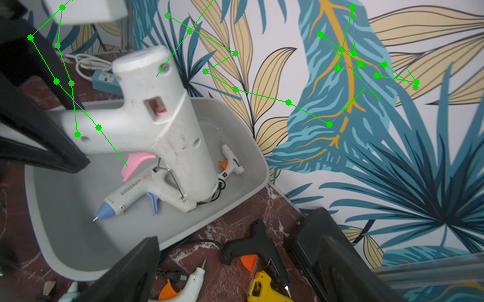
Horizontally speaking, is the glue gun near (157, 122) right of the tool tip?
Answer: No.
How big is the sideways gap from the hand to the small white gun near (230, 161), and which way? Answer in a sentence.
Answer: Laterally, the small white gun near (230, 161) lies away from the gripper tips by 2.8 cm to the left.
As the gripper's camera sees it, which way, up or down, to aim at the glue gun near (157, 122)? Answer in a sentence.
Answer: In my own camera frame, to point at the glue gun near (157, 122) I have to go up.
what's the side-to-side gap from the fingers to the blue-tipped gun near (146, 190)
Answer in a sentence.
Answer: The arm's lateral step to align the jaws with the blue-tipped gun near (146, 190) is 20.3 cm to the left.
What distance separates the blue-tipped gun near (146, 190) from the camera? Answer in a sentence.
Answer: The z-distance from the camera to the blue-tipped gun near (146, 190) is 37.3 cm.
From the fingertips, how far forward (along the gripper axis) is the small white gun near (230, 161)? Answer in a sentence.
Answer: In the pointing direction, the distance still to close between the jaws and the small white gun near (230, 161) is 39.8 cm.
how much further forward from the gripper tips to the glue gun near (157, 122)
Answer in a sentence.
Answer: Ignoring sideways offset, the glue gun near (157, 122) is ahead of the fingertips along the gripper's pointing direction by 5.5 cm.
